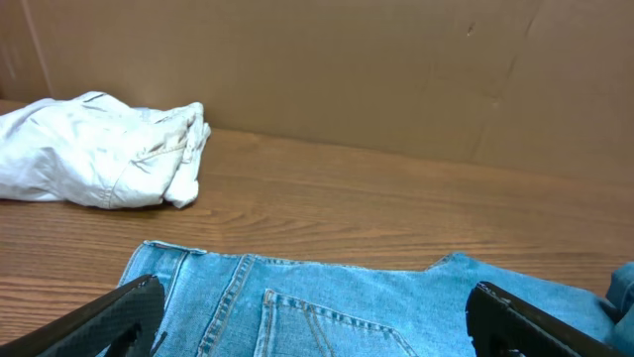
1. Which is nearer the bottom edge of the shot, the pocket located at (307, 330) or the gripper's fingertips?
the pocket located at (307, 330)
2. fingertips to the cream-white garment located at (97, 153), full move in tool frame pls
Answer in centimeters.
left 25.1 cm, down 6.0 cm, forward 26.6 cm
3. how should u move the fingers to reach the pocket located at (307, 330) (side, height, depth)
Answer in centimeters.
left 0.9 cm, down 14.9 cm, forward 10.7 cm
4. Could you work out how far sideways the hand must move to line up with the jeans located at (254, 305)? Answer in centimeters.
left 5.4 cm
